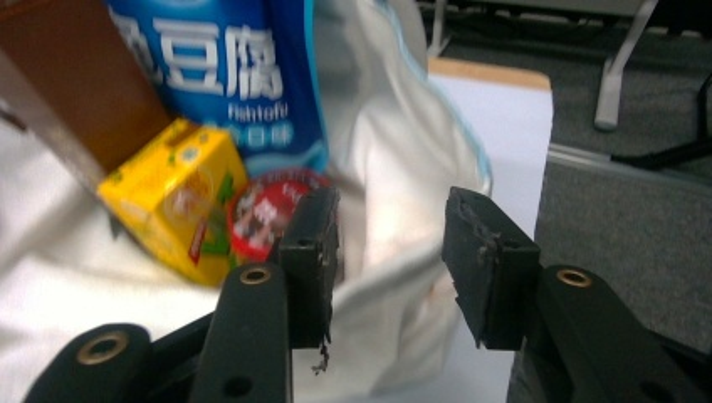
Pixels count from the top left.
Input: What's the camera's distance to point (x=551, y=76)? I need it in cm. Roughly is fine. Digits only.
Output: 155
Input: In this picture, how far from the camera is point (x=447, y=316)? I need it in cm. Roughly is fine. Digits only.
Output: 22
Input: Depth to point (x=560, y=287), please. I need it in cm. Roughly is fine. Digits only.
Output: 6
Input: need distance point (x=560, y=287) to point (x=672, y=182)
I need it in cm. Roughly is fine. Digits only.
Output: 142
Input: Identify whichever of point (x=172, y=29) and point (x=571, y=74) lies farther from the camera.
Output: point (x=571, y=74)
